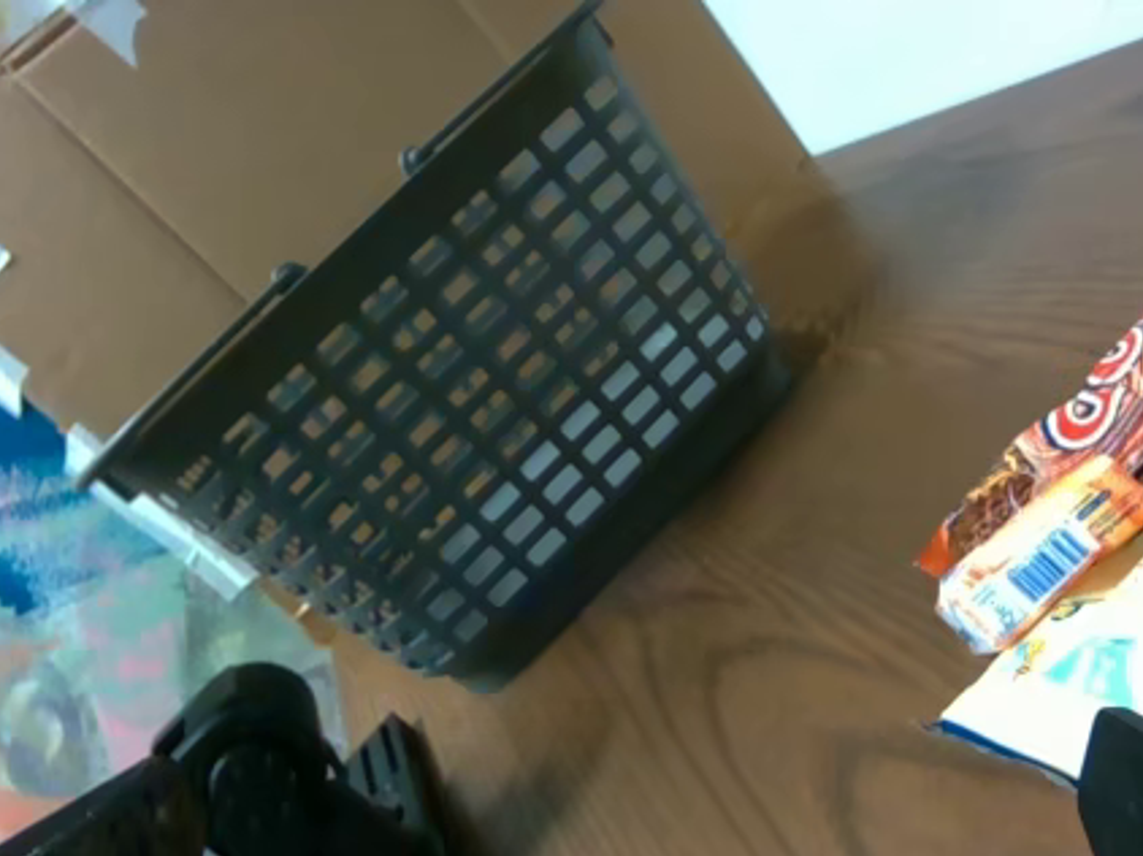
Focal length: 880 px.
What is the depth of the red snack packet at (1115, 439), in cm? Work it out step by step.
Physical span: about 3.7 cm
Edges: (1074, 396), (1142, 467)
Span in pixels = sqrt((1142 - 1074)^2 + (467 - 396)^2) = 98 px
Distance = focal length * physical span / span in pixels = 880 * 3.7 / 98 = 33.2 cm
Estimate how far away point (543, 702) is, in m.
0.537
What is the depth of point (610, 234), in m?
0.530
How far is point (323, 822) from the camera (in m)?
0.393
